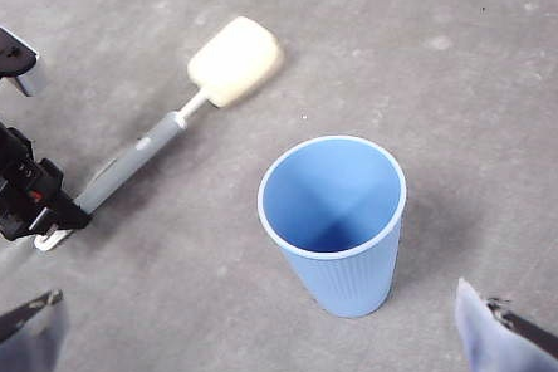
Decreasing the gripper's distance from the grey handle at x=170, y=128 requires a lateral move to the left.
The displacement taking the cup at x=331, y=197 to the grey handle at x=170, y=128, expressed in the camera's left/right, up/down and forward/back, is 12.5 centimeters left, 6.0 centimeters up and 13.1 centimeters forward.
